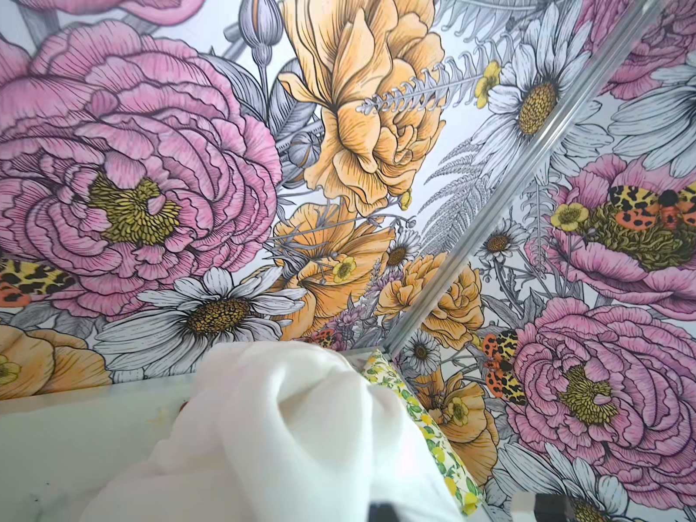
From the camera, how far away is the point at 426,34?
1.338 feet

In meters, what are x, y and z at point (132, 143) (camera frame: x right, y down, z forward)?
(-0.238, -0.121, 0.311)

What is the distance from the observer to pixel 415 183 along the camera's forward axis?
0.57 meters

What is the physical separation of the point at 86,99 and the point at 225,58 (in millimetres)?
140

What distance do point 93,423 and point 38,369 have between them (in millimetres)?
105

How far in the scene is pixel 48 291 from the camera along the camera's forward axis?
0.36 metres

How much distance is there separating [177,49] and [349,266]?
0.43m

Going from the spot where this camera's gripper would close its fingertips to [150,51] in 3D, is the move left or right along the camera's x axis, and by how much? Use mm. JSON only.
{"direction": "left", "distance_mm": 190}

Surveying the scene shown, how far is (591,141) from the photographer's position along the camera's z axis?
0.62 m

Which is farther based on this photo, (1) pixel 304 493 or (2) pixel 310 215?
(2) pixel 310 215

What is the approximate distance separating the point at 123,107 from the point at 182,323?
32.2cm

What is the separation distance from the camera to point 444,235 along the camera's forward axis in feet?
2.42

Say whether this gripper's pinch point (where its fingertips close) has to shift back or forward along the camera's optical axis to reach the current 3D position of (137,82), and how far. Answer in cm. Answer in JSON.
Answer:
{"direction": "forward", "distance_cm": 18.9}

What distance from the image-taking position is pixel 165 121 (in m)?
0.32

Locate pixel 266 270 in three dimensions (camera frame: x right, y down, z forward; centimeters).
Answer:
(-14.6, 1.5, 51.5)

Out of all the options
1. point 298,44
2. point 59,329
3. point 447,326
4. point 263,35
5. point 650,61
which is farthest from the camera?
point 447,326

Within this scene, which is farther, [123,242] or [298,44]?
[123,242]

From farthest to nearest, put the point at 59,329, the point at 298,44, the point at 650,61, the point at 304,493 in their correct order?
the point at 650,61 > the point at 59,329 > the point at 298,44 > the point at 304,493

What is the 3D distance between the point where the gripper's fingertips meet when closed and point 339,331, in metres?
0.68

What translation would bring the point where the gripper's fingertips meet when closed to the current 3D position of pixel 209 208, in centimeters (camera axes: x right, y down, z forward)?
(-18.9, -11.6, 30.2)

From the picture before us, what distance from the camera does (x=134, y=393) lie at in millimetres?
478

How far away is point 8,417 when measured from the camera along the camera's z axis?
0.38m

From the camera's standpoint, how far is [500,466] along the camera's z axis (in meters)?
0.71

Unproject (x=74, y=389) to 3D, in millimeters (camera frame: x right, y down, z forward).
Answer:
(-428, 188, 450)

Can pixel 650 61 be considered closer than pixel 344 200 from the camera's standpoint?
No

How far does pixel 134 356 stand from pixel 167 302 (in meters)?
0.12

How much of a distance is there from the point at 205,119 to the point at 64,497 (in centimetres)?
46.4
